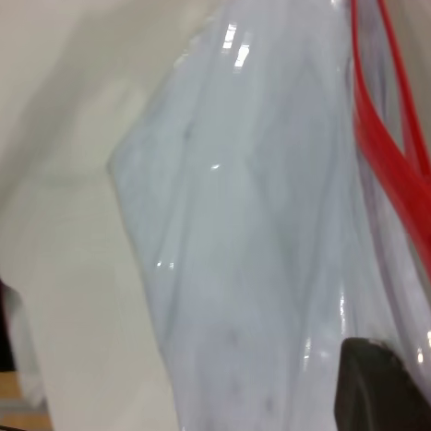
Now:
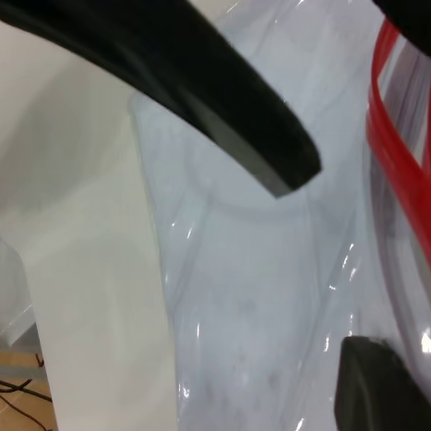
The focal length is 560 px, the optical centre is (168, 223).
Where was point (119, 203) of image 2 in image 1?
[100, 224]
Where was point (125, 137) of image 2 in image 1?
[101, 165]
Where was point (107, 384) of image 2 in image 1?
[101, 393]
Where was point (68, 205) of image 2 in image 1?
[58, 236]
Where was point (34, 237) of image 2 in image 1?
[31, 272]
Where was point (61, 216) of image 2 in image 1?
[52, 247]
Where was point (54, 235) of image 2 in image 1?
[48, 267]
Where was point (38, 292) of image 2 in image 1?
[37, 322]
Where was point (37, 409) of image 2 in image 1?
out of view
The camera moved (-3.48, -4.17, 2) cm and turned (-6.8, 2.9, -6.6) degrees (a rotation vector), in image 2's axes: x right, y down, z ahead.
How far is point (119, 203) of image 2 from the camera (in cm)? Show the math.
In image 1: (100, 224)
Lens distortion: small
Without the rotation = (100, 224) rotated by (6.8, -2.9, 6.6) degrees = (75, 148)
Shift in y = 148 - 203 = -55 px
Pixels from centre = 148 - 223 = -75 px
Depth = (focal length * move down - pixels from centre * move ahead) / shift = (560 * (-4.17) - (-75) * 2) / (-55) = (-2335.2 - (-150)) / (-55) = -2185.2 / (-55) = 39.7 cm
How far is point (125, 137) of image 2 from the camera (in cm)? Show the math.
In image 1: (101, 165)
Lens distortion: small
Without the rotation = (101, 165) rotated by (6.8, -2.9, 6.6) degrees = (82, 87)
Shift in y = 87 - 137 = -50 px
Pixels from centre = 87 - 223 = -136 px
Depth = (focal length * move down - pixels from centre * move ahead) / shift = (560 * (-4.17) - (-136) * 2) / (-50) = (-2335.2 - (-272)) / (-50) = -2063.2 / (-50) = 41.3 cm
